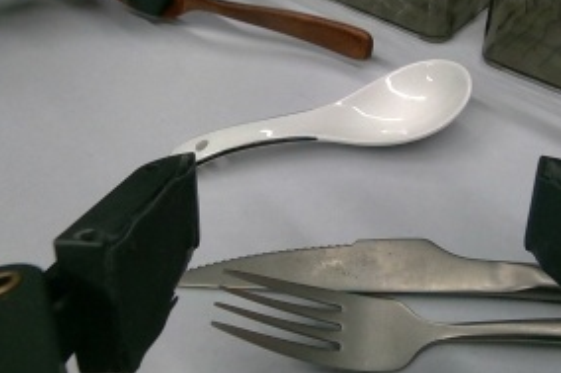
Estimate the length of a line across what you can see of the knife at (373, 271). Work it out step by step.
Actual size ≈ 1.8 cm
Edges: (373, 290), (375, 239)
Size in pixels = √((375 − 373)² + (290 − 239)²) = 51 px
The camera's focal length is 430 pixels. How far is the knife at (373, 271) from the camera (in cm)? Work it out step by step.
Distance = focal length × actual size / size in pixels = 430 × 1.8 / 51 = 15.2 cm
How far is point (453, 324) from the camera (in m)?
0.130
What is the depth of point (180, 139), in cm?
20.3
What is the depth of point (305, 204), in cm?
16.9
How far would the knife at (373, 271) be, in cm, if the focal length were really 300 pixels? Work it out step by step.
Distance = focal length × actual size / size in pixels = 300 × 1.8 / 51 = 10.6 cm
